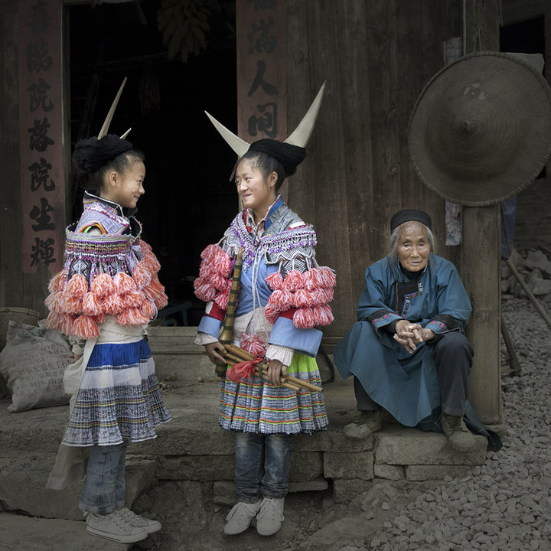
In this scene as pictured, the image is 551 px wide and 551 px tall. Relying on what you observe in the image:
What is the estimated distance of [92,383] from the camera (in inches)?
102

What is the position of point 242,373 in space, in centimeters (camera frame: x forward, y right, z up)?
(278, -16, -50)

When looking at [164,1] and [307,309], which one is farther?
[164,1]

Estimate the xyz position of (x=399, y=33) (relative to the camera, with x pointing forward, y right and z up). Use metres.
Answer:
(4.20, 0.94, 1.84)

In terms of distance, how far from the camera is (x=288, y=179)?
4406 millimetres

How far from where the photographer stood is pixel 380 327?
3.11m

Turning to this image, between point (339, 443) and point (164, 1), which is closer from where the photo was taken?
point (339, 443)

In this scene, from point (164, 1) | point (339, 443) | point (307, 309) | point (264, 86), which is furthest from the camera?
point (164, 1)

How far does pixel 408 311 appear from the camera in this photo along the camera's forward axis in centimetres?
324

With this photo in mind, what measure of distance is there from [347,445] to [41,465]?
179 cm

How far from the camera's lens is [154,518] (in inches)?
126

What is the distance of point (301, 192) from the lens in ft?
14.5

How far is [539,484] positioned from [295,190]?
2.64 metres

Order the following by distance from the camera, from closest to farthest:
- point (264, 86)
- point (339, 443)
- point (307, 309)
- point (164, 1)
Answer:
point (307, 309)
point (339, 443)
point (264, 86)
point (164, 1)

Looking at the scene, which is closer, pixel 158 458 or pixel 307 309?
pixel 307 309

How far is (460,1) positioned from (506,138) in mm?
1525

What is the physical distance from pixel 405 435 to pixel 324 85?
92.2 inches

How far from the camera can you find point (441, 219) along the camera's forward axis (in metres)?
4.17

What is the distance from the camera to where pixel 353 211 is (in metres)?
4.36

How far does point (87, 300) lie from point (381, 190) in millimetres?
2590

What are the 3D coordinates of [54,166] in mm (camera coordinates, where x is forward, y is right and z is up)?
(4812, -1929, 953)

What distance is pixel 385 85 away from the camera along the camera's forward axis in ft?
14.0

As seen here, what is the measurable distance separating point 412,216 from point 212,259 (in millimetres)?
1196
